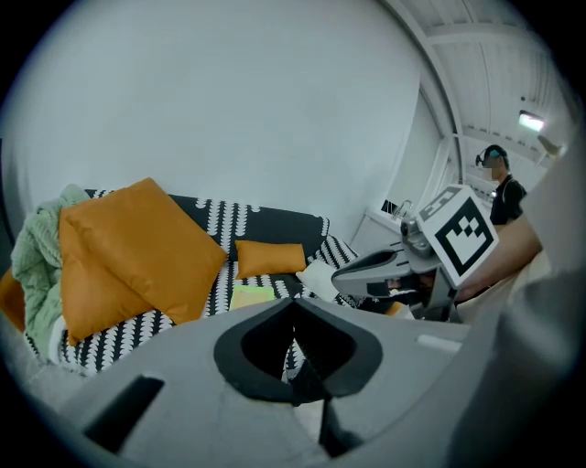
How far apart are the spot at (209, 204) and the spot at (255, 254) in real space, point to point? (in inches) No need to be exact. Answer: Approx. 13 in
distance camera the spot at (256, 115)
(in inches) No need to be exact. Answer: Approx. 20 in
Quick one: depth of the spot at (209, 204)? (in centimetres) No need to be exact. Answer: Approx. 60 cm
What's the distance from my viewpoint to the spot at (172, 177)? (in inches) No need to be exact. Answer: Approx. 19 in
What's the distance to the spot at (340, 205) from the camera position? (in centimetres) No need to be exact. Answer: Approx. 98 cm
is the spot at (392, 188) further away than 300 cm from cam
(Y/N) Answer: N
